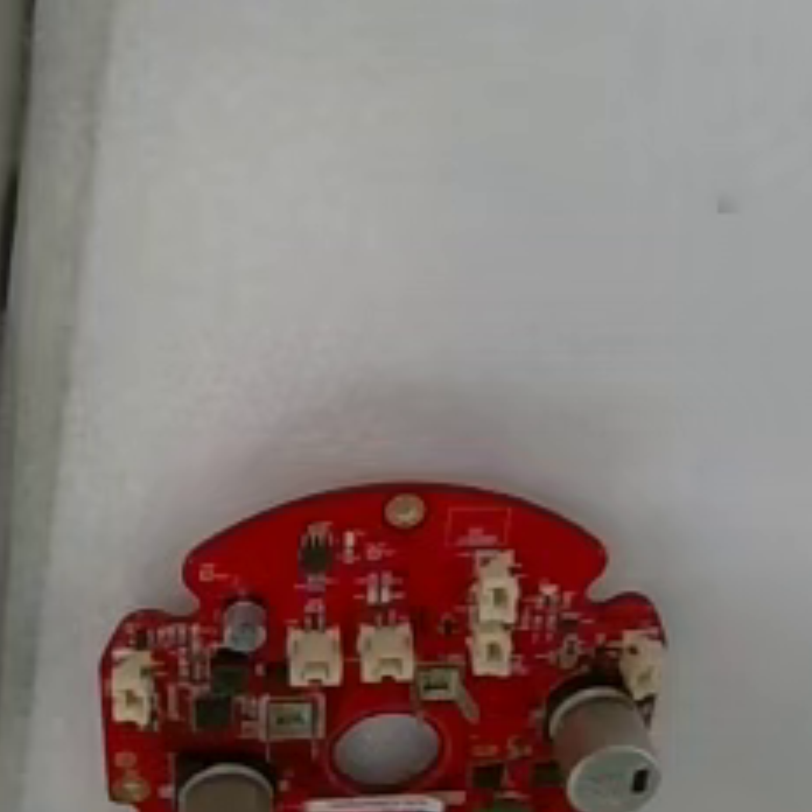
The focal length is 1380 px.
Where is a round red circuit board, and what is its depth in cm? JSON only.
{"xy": [470, 628], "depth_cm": 21.8}
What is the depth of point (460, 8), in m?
0.20
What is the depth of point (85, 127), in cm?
19.5
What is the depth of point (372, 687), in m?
0.22
